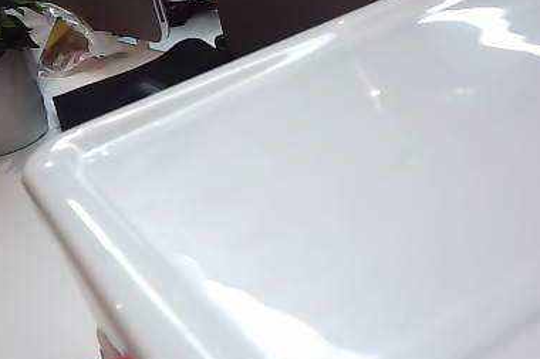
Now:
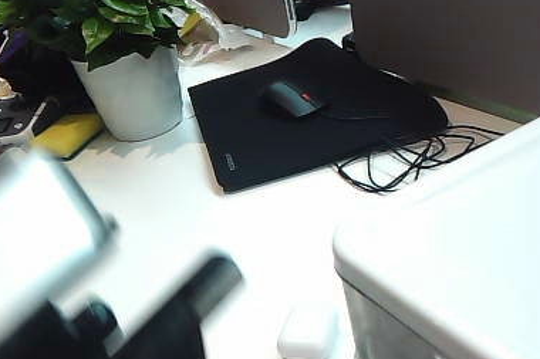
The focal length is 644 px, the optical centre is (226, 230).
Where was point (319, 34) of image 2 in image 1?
[191, 35]
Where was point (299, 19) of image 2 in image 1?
[173, 22]
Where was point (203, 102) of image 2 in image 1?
[65, 109]
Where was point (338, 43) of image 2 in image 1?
[212, 43]
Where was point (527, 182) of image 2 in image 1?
[293, 98]
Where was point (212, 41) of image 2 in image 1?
[83, 49]
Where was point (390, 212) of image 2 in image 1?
[108, 153]
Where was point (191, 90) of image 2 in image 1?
[56, 98]
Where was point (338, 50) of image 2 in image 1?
[212, 50]
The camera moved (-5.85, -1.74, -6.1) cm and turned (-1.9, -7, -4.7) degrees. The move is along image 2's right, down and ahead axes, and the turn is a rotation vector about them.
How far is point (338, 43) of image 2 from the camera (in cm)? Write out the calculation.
Same point in image 1: (212, 43)
Lens distortion: small
Without the rotation = (212, 43) rotated by (1.9, 7, 4.7) degrees = (308, 21)
Shift in x = 308 − 338 = -30 px
Pixels from centre = 308 − 226 = 82 px
Depth = (focal length × move right − pixels from centre × move ahead) / shift = (644 × (-5.85) − 82 × (-6.1)) / (-30) = (-3767.4 − (-500.2)) / (-30) = -3267.2 / (-30) = 108.9 cm
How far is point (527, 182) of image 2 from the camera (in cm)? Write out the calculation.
Same point in image 1: (293, 98)
Lens distortion: small
Without the rotation = (293, 98) rotated by (1.9, 7, 4.7) degrees = (387, 82)
Shift in x = 387 − 527 = -140 px
Pixels from centre = 387 − 226 = 161 px
Depth = (focal length × move right − pixels from centre × move ahead) / shift = (644 × (-5.85) − 161 × (-6.1)) / (-140) = (-3767.4 − (-982.1)) / (-140) = -2785.3 / (-140) = 19.9 cm
